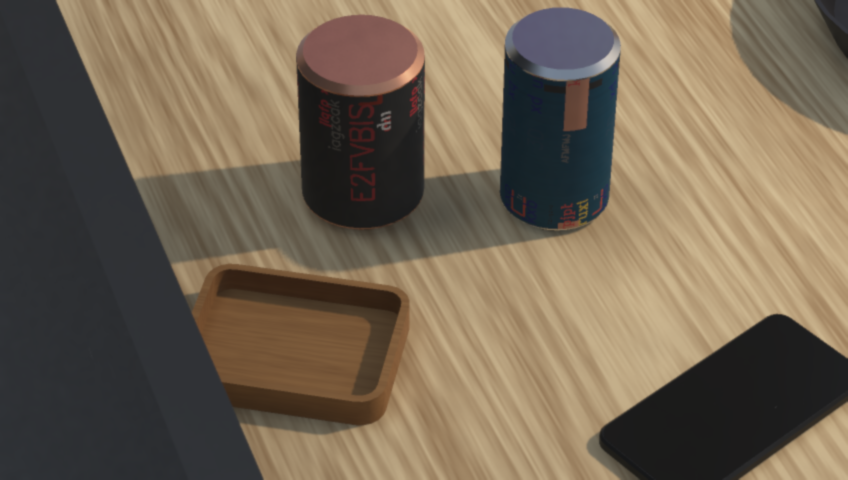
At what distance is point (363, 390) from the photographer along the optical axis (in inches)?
50.04

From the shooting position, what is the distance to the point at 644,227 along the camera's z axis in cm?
137.5

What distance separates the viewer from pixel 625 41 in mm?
1508

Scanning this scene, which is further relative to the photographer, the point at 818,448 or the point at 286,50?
the point at 286,50

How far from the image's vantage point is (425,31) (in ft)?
4.970

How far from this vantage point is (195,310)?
4.247ft

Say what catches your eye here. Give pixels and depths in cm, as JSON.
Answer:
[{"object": "tray", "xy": [303, 341], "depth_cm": 129.9}]

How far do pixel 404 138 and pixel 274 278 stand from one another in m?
0.111

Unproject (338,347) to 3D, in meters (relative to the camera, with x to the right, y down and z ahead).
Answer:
(-0.048, 0.060, 1.295)

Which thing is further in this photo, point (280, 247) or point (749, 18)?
point (749, 18)

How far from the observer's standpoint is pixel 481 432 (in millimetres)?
1252

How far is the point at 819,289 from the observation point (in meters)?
1.336

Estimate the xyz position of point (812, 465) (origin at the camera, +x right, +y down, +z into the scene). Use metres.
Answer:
(0.208, 0.121, 1.235)

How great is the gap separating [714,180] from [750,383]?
0.179 m

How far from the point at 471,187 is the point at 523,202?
0.051 metres

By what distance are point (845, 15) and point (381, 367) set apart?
1.453ft

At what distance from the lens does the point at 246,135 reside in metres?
1.436
